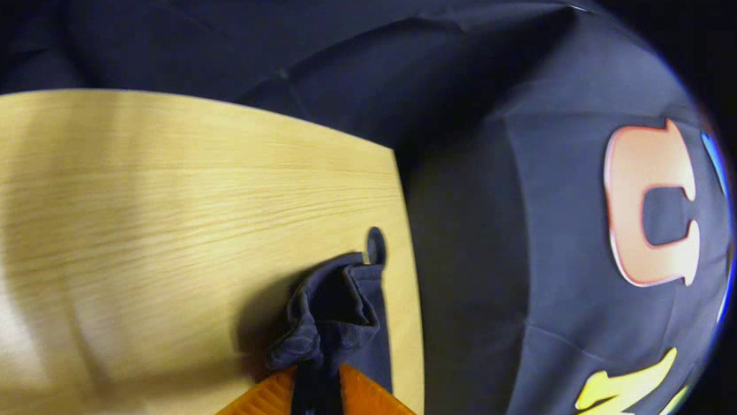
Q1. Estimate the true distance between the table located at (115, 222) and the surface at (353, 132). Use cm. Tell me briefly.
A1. Roughly 39.8 cm.

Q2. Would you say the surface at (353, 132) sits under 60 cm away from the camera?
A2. Yes

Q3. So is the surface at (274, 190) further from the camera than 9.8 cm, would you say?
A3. Yes

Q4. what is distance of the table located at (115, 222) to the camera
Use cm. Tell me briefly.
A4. Close to 9.4 cm.

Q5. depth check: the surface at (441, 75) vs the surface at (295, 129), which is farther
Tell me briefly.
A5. The surface at (441, 75) is the more distant one.

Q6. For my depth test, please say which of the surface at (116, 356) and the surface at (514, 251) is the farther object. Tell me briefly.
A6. The surface at (514, 251) is more distant.

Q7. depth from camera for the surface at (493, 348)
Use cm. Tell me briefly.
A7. Roughly 36.5 cm from the viewpoint.

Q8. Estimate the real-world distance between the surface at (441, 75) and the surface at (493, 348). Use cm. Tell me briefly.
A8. It comes to 47.8 cm.

